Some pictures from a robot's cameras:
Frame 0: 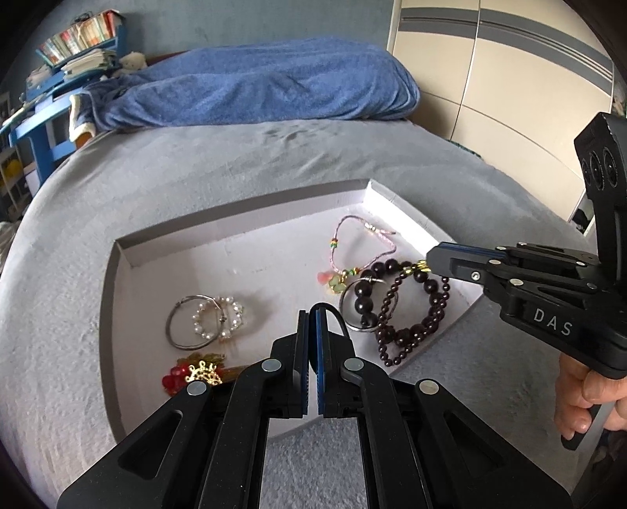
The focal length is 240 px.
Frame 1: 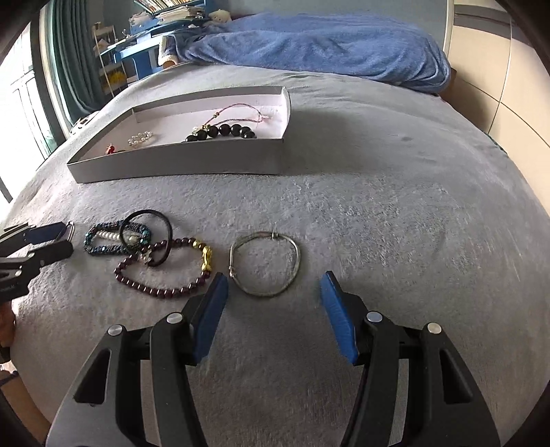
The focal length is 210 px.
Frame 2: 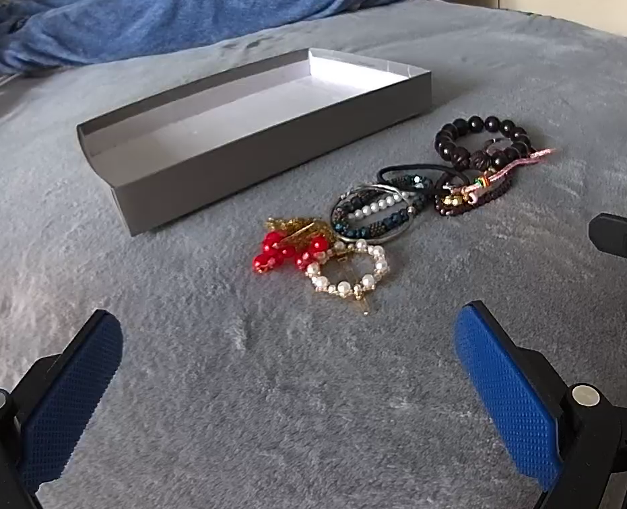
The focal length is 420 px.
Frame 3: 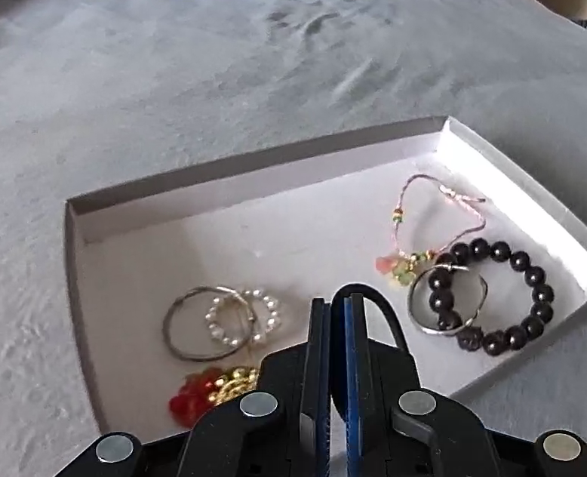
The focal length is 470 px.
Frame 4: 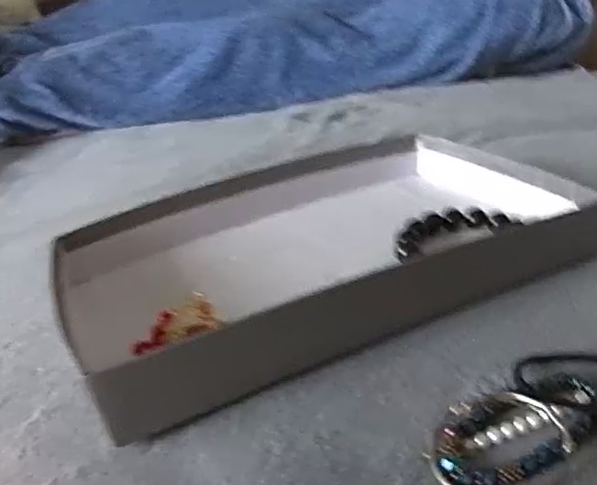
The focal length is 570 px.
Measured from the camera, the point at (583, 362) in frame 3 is 22.6 cm away.
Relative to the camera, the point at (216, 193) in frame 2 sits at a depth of 26.7 cm.
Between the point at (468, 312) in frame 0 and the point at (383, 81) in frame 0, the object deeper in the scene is the point at (383, 81) in frame 0.
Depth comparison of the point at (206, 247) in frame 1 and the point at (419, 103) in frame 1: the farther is the point at (419, 103) in frame 1.
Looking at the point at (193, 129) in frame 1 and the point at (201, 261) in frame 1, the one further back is the point at (193, 129) in frame 1.
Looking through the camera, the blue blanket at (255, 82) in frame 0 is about 64.5 cm away.
